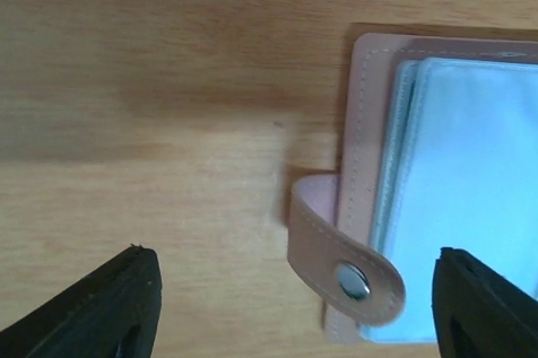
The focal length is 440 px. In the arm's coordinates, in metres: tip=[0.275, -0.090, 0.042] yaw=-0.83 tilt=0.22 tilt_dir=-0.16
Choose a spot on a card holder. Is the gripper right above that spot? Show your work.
Card holder: pixel (474, 137)
Spot straight below the gripper: (275, 191)
Error right in the picture ≈ 0.060 m
Error up in the picture ≈ 0.014 m
Picture right, in the arm's axes = (cos(yaw), sin(yaw)) = (cos(-0.83), sin(-0.83)) = (0.675, -0.738)
Picture up, in the arm's axes = (-sin(yaw), cos(yaw)) = (0.738, 0.675)
Move = error right × picture right + error up × picture up = 0.060 × (0.675, -0.738) + 0.014 × (0.738, 0.675) = (0.051, -0.035) m
New position = tip + move = (0.275, -0.090) + (0.051, -0.035) = (0.326, -0.125) m
Length of the move = √(0.051² + (-0.035)²) = 0.062 m
Lined up (within 0.02 m)? 0.062 ≥ 0.02, so no
